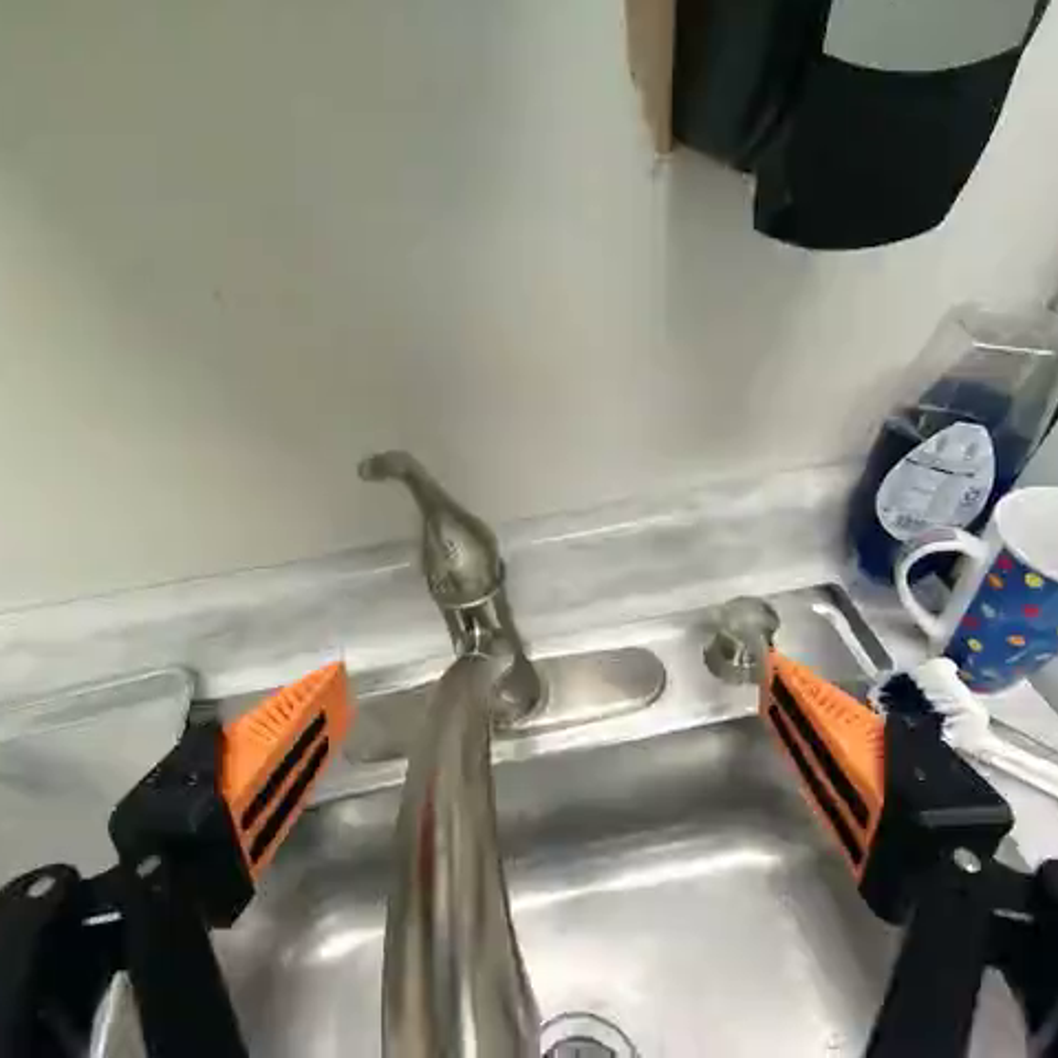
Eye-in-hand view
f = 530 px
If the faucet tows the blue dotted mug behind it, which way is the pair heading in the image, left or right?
Left
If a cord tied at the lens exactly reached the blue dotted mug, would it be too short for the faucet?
No
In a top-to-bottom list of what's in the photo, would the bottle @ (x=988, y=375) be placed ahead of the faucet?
Yes
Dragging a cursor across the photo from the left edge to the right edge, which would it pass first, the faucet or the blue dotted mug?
The faucet
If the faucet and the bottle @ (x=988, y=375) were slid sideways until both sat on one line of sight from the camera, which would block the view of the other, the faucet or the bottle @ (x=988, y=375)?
The faucet
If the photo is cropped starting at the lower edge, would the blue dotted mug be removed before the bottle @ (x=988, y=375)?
Yes
